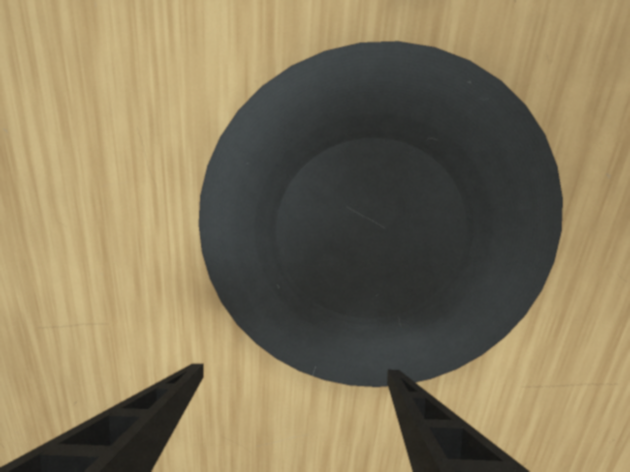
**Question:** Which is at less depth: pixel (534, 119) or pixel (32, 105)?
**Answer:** pixel (534, 119)

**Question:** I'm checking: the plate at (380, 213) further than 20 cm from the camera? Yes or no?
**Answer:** No

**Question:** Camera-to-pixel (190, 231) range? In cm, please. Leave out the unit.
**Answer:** 17.4

